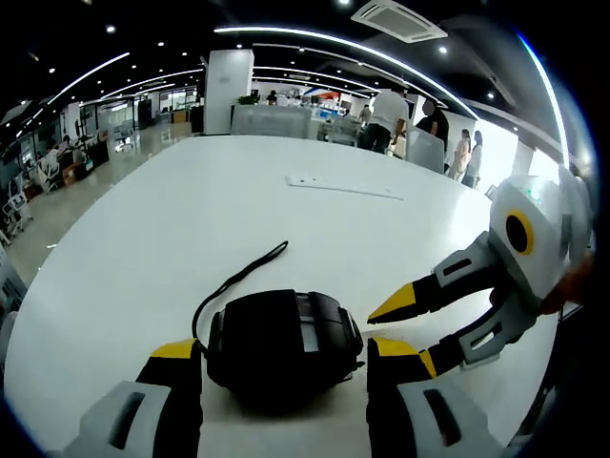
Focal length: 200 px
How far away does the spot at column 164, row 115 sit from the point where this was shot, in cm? 396 cm.
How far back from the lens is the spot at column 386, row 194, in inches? 18 in.
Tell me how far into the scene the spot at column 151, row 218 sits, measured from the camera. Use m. 0.26 m.
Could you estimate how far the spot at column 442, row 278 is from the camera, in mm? 129 mm.
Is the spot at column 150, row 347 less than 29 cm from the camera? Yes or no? Yes.
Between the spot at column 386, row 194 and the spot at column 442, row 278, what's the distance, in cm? 38 cm.
